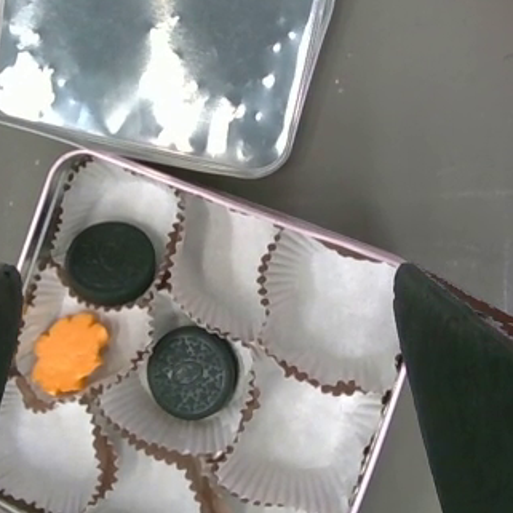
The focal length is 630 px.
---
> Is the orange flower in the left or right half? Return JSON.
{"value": "left"}
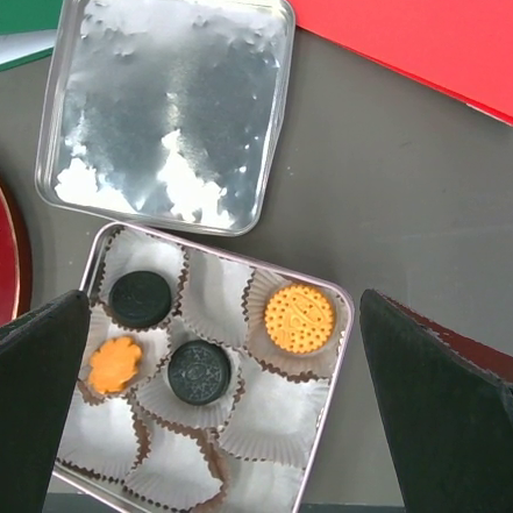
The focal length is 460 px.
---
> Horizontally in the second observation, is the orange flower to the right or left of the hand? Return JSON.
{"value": "left"}
